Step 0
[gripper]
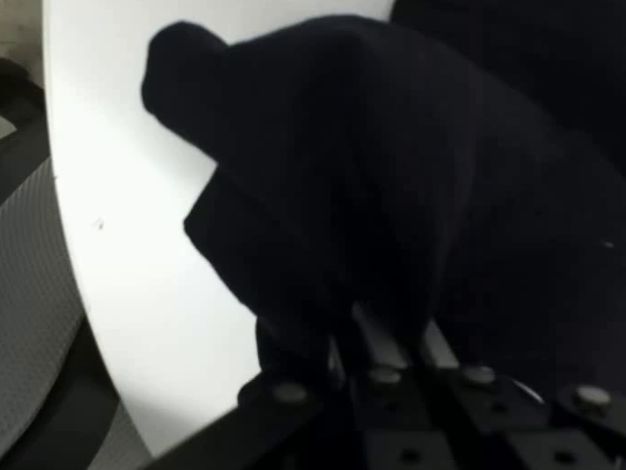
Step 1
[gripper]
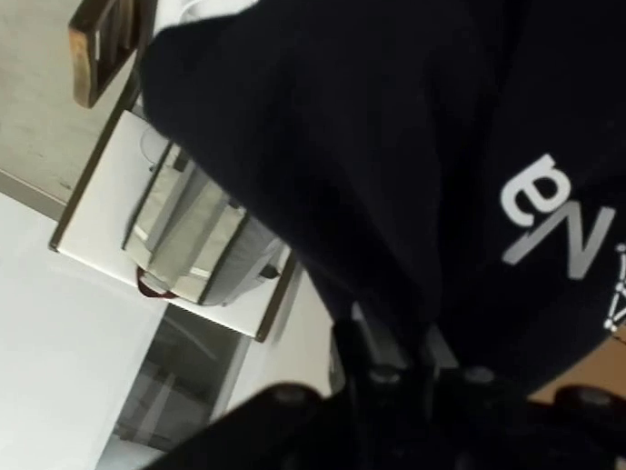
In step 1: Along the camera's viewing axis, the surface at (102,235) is 130.3 centimeters out.
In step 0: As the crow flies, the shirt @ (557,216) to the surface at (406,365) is 11.7 centimeters.
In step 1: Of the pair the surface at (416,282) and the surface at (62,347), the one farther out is the surface at (62,347).
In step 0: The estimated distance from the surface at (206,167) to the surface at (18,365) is 15.4 centimeters.
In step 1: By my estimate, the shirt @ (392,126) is 18.6 centimeters from the camera.
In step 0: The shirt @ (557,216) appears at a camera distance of 23.2 centimeters.
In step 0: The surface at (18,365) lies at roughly 33.1 centimeters from the camera.
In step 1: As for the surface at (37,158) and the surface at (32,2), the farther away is the surface at (37,158).
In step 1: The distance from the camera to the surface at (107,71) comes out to 118.2 centimeters.
